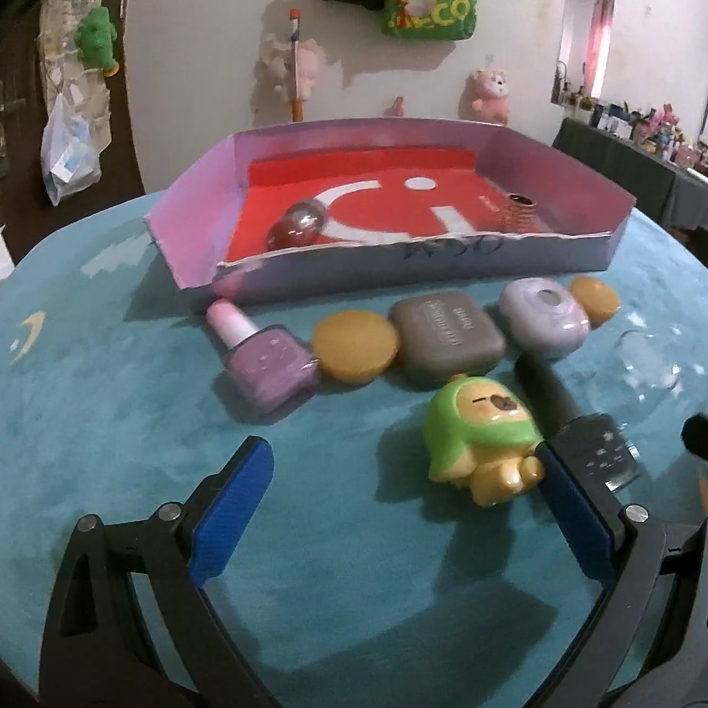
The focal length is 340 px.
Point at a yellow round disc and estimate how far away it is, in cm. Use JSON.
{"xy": [353, 342], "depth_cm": 14.5}
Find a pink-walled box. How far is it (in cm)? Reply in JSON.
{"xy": [583, 212], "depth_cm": 24.8}
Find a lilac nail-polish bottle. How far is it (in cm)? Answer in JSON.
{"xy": [268, 365], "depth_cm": 13.1}
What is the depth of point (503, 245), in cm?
18.2
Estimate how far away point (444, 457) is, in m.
0.102
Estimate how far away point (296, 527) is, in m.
0.104
